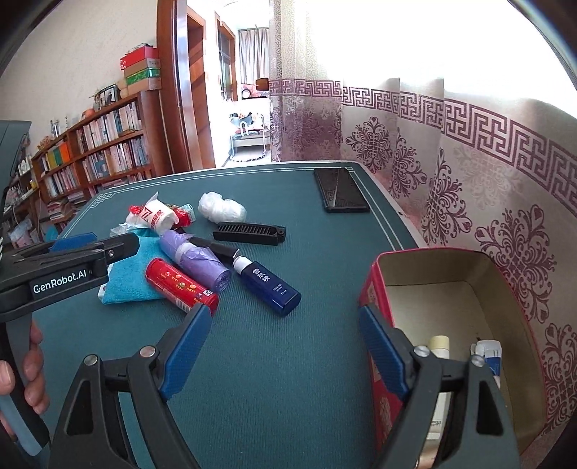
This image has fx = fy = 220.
Right or left: which direction should I push the purple bag roll to widen its gap from the photo's centre line?
Answer: left
Splitting the photo down the middle, which half would be safe to throw away if the purple bag roll is needed, right or left?
Answer: right
